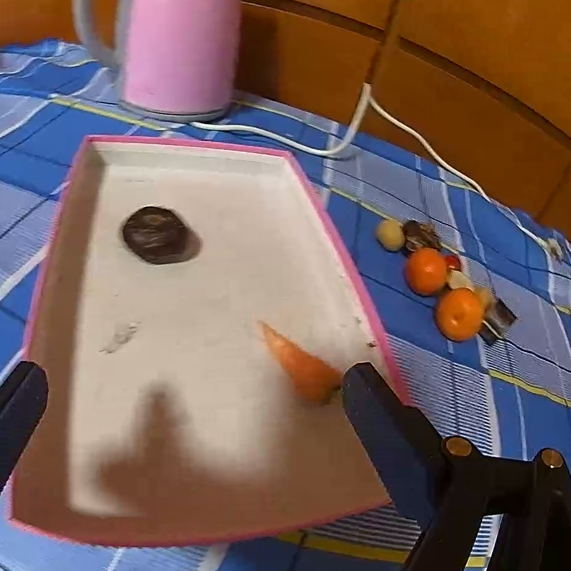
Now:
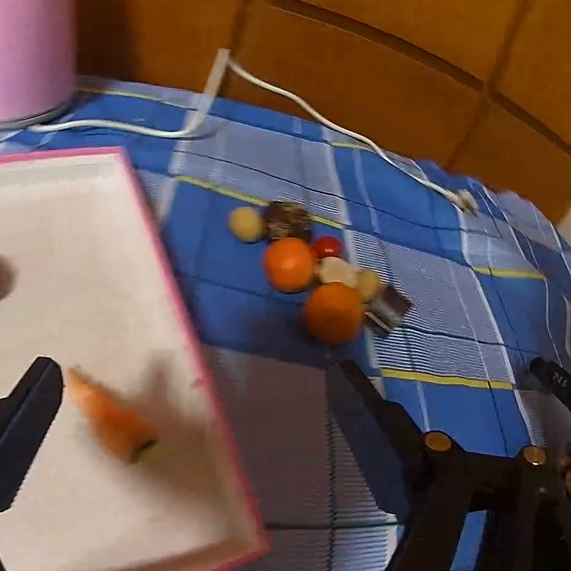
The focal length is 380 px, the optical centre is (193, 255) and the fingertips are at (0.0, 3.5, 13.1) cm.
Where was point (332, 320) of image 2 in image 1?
[461, 318]
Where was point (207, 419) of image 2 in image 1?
[381, 374]
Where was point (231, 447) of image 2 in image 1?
[398, 400]
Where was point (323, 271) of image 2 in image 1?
[451, 280]
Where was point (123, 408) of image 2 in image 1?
[309, 359]
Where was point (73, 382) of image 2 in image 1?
[266, 333]
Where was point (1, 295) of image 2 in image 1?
[190, 254]
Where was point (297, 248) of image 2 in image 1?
[435, 257]
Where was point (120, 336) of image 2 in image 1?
[299, 303]
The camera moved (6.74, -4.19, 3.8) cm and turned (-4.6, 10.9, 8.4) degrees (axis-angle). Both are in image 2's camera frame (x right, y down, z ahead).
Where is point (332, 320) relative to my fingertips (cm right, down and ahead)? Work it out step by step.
Match in image 1: (461, 318)
Lens distortion: large, but it mostly cancels out here
Without the rotation = (461, 318) rotated by (4.6, -10.9, -8.4) degrees = (367, 252)
Disparity in y = 252 - 320 = -68 px
Pixels from centre = 252 - 255 = -3 px
Depth = (focal length × move down - pixels from centre × move ahead) / disparity = (380 × (-4.19) - (-3) × 3.8) / (-68) = (-1592.2 - (-11.4)) / (-68) = -1580.8 / (-68) = 23.2 cm
Right of the camera ≈ 9.0 cm
Down from the camera ≈ 4.2 cm
Offset = (right, down, depth) - fingertips = (9.0, 4.2, 23.2) - (0.0, 3.5, 13.1) = (9.0, 0.7, 10.1) cm
Would the fingertips close on that exact spot? no
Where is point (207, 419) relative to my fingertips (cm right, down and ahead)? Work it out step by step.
Match in image 1: (381, 374)
Lens distortion: large, but it mostly cancels out here
Without the rotation = (381, 374) rotated by (4.6, -10.9, -8.4) degrees = (307, 313)
Disparity in y = 313 - 419 = -106 px
Pixels from centre = 313 - 255 = 58 px
Depth = (focal length × move down - pixels from centre × move ahead) / disparity = (380 × (-4.19) - 58 × 3.8) / (-106) = (-1592.2 - 220.4) / (-106) = -1812.6 / (-106) = 17.1 cm
Right of the camera ≈ 0.7 cm
Down from the camera ≈ 7.9 cm
Offset = (right, down, depth) - fingertips = (0.7, 7.9, 17.1) - (0.0, 3.5, 13.1) = (0.7, 4.4, 4.0) cm
Would the fingertips close on that exact spot? no
